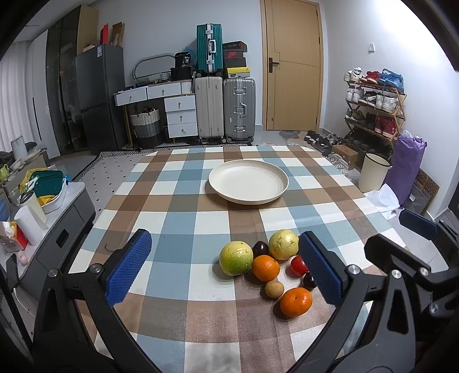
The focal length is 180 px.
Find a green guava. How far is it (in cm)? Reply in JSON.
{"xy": [236, 258], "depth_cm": 23.6}
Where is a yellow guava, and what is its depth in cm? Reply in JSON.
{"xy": [283, 244], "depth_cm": 25.1}
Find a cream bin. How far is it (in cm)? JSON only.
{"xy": [373, 172], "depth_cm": 113.2}
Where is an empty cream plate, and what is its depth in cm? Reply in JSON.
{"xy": [248, 181], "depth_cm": 49.5}
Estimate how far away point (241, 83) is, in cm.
179.6
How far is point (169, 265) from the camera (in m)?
0.271
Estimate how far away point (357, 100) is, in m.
1.346
